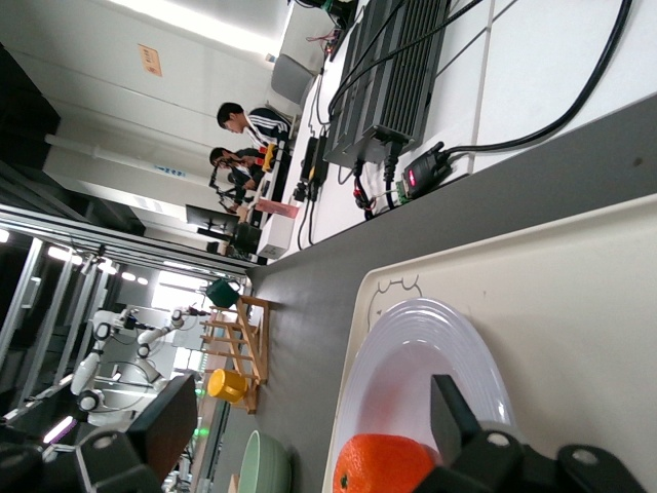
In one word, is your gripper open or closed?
Open
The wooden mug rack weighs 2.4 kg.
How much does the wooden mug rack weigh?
2.4 kg
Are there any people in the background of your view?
Yes, there are
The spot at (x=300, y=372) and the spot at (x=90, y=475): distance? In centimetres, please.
57.9 centimetres
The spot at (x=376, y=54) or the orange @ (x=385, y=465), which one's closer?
The orange @ (x=385, y=465)
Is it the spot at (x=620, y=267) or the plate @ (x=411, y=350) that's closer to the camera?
The spot at (x=620, y=267)
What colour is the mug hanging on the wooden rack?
Yellow
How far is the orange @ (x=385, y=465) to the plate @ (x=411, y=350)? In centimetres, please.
8.6 centimetres
